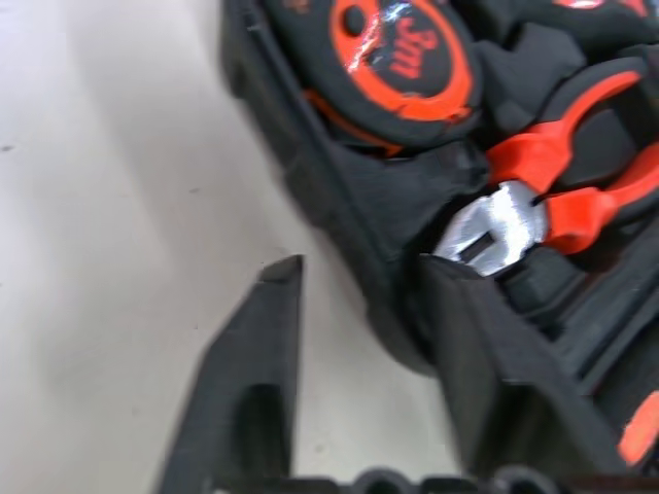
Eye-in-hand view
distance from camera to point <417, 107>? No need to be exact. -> 4 in.
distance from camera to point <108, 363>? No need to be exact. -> 4 in.
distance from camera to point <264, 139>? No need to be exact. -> 5 in.
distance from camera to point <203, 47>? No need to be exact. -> 5 in.
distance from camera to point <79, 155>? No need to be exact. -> 4 in.
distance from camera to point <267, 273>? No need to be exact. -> 4 in.
